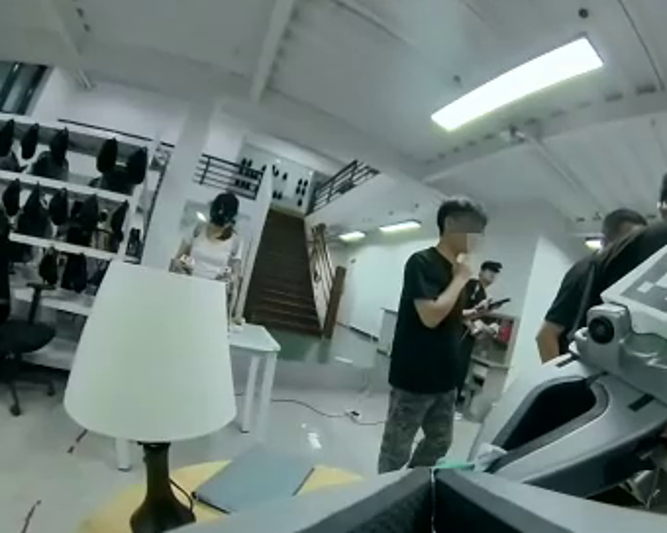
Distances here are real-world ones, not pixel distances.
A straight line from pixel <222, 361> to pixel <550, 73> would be 1.99 metres long.
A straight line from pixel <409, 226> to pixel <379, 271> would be 0.91 metres long.
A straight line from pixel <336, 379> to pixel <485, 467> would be 3.68 metres long.
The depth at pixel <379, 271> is 5.05 metres.
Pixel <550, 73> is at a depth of 1.27 metres.
